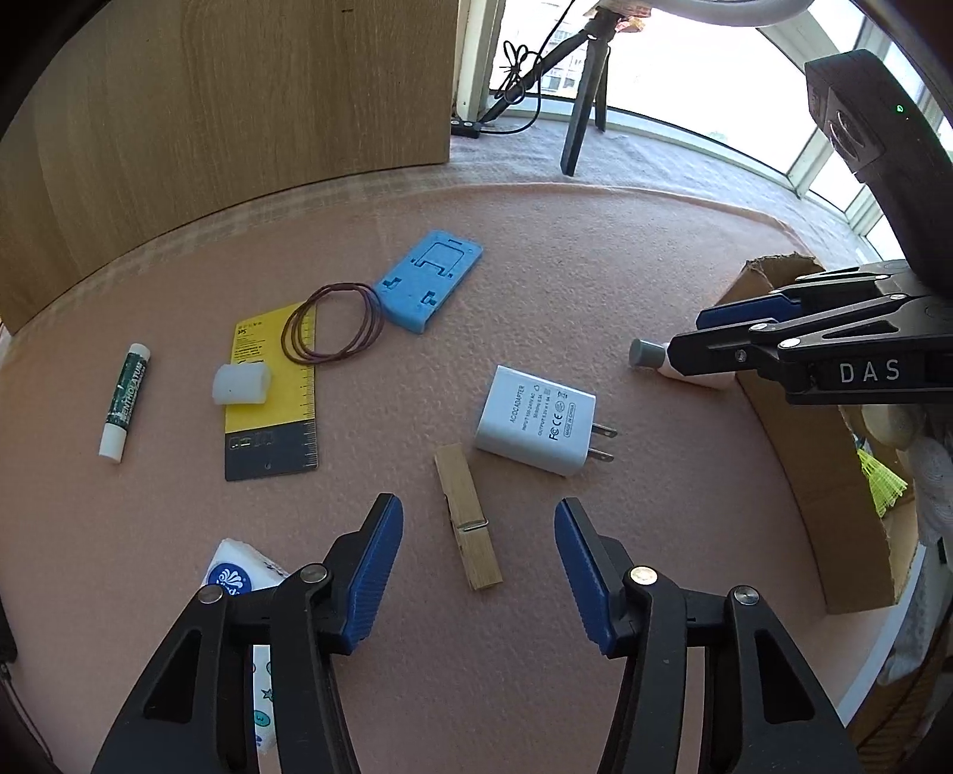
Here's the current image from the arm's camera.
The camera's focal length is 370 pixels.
If this photo were rotated 180 degrees, would the tissue pack end up right of centre? Answer: yes
Suppose the wooden clothespin leans over sideways onto the tissue pack. Which side of the wooden clothespin should be propped, right or left, camera's view? Answer: left
If you crop this photo from the bottom edge upward, is the tissue pack the last of the two to be cut away, compared with the white charger? Answer: no
